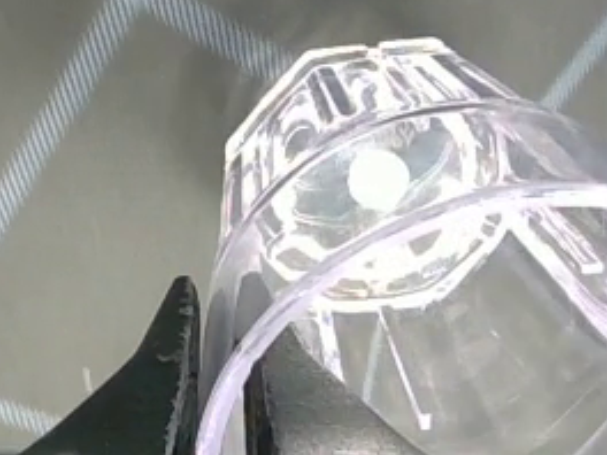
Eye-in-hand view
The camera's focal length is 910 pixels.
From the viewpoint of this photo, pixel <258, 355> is 11 cm away.
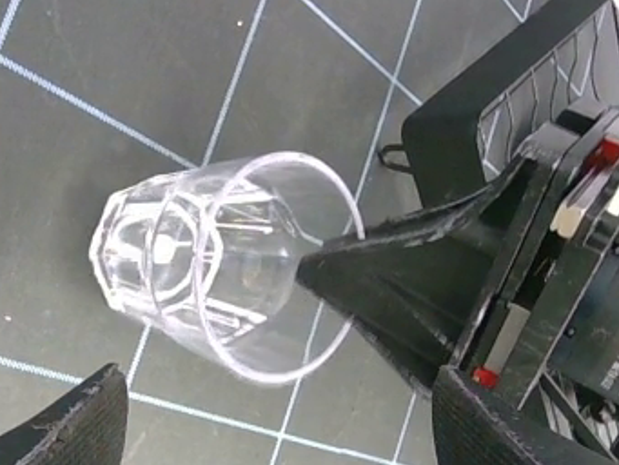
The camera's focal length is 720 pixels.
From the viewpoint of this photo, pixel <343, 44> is 40 cm away.
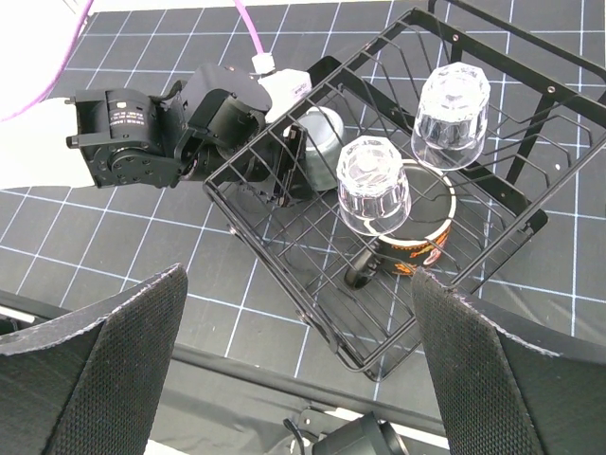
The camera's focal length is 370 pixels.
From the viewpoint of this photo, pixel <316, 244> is 55 cm away.
